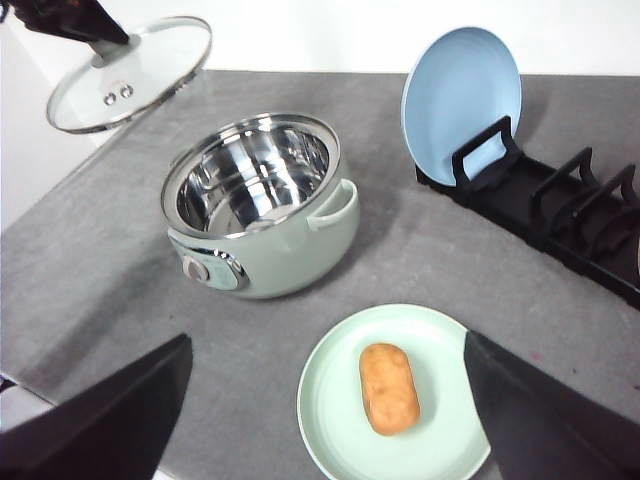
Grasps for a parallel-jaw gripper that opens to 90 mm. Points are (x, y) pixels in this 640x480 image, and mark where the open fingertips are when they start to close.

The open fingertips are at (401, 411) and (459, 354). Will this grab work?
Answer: No

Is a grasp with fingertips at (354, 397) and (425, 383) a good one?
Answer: Yes

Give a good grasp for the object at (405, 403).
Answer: [[354, 396], [425, 386]]

